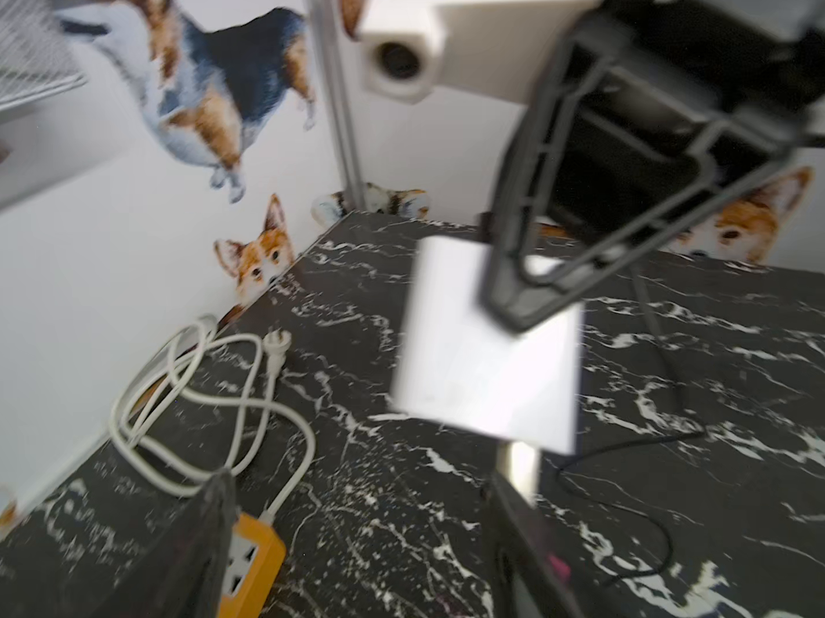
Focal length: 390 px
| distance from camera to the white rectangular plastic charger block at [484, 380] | 10 centimeters |
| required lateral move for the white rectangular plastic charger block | Right |
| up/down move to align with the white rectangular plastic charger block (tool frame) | 2 centimeters up |
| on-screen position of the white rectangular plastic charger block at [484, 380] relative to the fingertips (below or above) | Above |
